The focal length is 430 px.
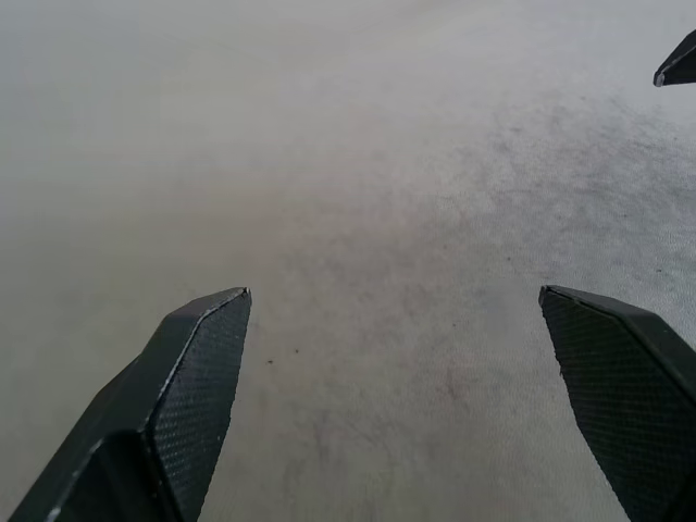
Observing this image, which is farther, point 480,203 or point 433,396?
point 480,203

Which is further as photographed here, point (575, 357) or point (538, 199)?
point (538, 199)

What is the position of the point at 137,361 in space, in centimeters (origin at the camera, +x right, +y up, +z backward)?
(-3.3, -1.6, -6.7)

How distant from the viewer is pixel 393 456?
0.382ft

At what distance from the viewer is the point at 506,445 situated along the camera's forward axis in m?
0.114

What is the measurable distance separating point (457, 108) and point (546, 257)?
12.9 cm

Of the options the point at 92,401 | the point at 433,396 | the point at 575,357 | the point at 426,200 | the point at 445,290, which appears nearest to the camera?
the point at 92,401

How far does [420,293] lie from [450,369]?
0.111 feet

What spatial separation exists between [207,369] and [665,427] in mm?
73

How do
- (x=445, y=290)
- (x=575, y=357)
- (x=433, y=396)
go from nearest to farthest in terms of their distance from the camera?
1. (x=575, y=357)
2. (x=433, y=396)
3. (x=445, y=290)

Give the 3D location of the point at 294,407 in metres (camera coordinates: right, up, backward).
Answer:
(-0.015, -0.043, -0.127)

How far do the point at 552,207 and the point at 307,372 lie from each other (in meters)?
0.135

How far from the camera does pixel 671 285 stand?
159 millimetres

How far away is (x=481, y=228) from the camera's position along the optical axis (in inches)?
7.29

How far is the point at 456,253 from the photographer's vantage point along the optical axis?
0.175 metres

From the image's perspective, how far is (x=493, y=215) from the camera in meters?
0.191

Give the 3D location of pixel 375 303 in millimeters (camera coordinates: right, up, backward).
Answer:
(11, -15, -157)

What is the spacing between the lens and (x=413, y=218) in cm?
19.2

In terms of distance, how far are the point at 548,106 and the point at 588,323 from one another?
8.75 inches

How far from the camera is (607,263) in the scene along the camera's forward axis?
16.8 centimetres

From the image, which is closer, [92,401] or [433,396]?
[92,401]

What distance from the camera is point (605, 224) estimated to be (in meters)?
0.183

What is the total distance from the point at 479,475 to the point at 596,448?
0.037 m
